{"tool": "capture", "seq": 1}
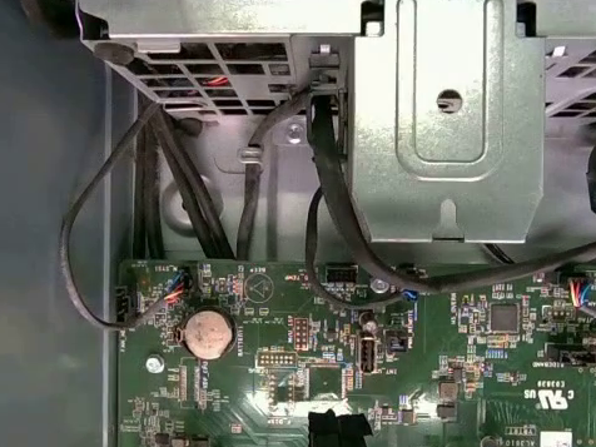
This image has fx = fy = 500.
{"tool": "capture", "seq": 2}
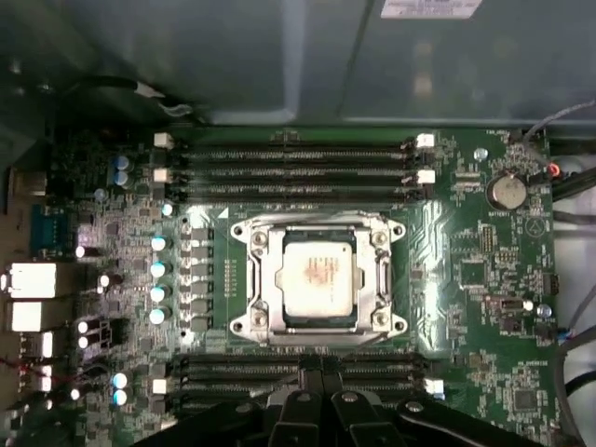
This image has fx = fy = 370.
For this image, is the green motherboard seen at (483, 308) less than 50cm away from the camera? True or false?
true
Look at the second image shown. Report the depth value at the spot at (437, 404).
Estimated at 10.5cm.
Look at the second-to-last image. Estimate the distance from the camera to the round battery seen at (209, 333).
Its depth is about 20.2cm.
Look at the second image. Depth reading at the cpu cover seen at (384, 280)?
Roughly 21.1cm from the viewpoint.
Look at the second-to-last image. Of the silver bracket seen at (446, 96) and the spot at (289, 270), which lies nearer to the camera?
Looks like the silver bracket seen at (446, 96).
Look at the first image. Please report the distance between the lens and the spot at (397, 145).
It's roughly 12.5cm from the lens.
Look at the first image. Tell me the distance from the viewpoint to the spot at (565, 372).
Looks like 20.0cm.
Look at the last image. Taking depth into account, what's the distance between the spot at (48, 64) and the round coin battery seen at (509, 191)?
24.2cm
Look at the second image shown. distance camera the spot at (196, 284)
The spot at (196, 284) sits about 20.8cm away.
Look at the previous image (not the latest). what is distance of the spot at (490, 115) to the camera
That's 12.3cm.
